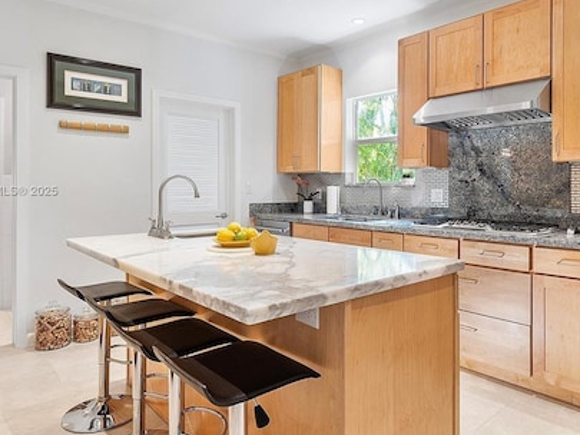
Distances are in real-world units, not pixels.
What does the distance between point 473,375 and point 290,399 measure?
5.99 ft

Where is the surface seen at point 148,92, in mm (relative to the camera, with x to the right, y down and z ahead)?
(-1253, -1130, 4093)

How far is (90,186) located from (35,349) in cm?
129

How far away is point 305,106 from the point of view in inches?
182

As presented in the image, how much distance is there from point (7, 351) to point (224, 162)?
2403 millimetres

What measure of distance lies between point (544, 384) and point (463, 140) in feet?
6.18

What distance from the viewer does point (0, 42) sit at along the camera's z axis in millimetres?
3427

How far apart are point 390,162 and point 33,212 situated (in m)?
3.03

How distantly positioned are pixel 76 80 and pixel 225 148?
1.51 meters

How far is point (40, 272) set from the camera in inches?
146

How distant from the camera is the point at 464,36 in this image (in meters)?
3.06

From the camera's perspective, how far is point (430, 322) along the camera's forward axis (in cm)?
166

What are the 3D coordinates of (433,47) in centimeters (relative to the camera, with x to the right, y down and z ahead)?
(110, -130, 326)

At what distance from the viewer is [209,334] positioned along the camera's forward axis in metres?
1.70

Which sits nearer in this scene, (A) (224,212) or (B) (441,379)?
(B) (441,379)

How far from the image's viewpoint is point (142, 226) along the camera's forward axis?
163 inches

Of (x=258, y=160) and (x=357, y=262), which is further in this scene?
(x=258, y=160)

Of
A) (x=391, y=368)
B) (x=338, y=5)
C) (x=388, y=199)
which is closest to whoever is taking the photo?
(x=391, y=368)

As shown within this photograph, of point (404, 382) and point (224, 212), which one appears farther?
point (224, 212)

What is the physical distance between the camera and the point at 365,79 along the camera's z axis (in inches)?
170

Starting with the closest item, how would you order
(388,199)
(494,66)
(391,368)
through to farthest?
(391,368) → (494,66) → (388,199)

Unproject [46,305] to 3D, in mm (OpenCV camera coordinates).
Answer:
(-1865, 670, 3719)

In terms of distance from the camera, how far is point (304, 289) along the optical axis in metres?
1.30
